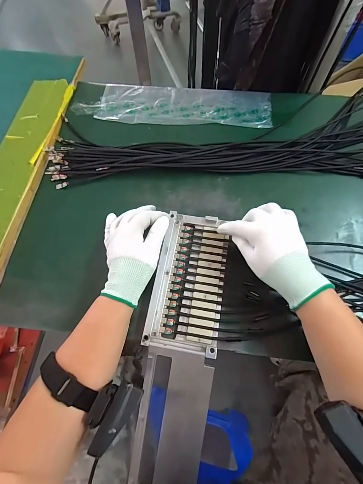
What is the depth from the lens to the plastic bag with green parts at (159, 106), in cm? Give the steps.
Edges: (73, 103), (271, 113)
Actual size across the view: about 40.7 cm
Size in pixels = sqrt((271 - 73)^2 + (113 - 103)^2) = 198 px
Focal length: about 250 px
Depth = focal length * actual size / size in pixels = 250 * 40.7 / 198 = 51.4 cm
